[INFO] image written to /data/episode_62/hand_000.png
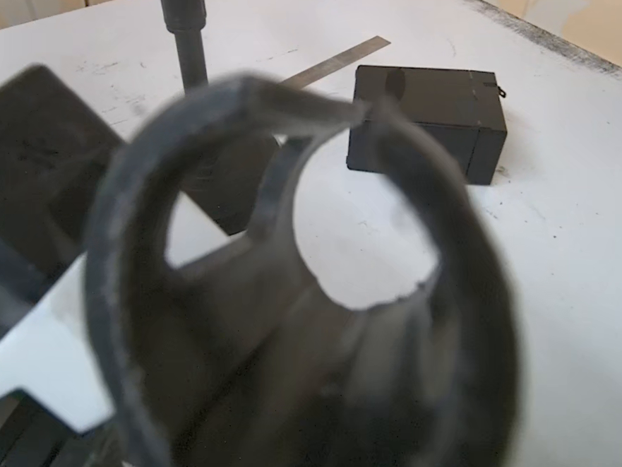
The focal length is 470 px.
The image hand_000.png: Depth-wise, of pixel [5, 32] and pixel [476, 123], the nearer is pixel [476, 123].
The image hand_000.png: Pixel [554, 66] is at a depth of 0.458 m.
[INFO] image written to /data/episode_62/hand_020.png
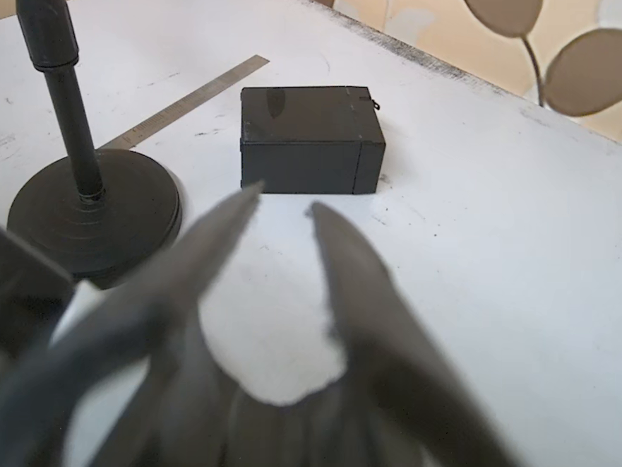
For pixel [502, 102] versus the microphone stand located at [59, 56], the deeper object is pixel [502, 102].
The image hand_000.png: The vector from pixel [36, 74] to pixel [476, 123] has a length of 0.294 m.
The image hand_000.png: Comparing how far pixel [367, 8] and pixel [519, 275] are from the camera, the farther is pixel [367, 8].
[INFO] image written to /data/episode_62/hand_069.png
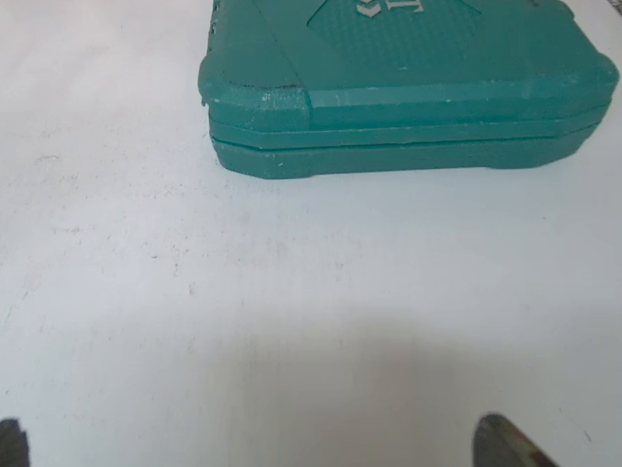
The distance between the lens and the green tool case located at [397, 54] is 0.229 m.
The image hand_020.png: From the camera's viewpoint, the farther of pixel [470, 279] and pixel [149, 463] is pixel [470, 279].
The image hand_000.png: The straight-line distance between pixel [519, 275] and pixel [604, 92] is 0.219 m.
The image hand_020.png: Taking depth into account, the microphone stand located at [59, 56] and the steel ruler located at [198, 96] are 0.206 m apart.
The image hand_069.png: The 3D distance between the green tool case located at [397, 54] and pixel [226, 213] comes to 0.110 m.
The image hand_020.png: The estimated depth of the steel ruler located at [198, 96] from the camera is 0.426 m.
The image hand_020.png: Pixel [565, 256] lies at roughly 0.349 m from the camera.
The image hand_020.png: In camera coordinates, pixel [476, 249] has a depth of 0.343 m.
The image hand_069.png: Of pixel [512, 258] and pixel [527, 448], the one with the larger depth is pixel [512, 258].
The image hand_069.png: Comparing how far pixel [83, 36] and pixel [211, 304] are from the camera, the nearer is pixel [211, 304].
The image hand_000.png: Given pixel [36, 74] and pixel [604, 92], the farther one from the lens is pixel [604, 92].
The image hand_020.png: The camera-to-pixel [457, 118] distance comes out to 0.441 m.
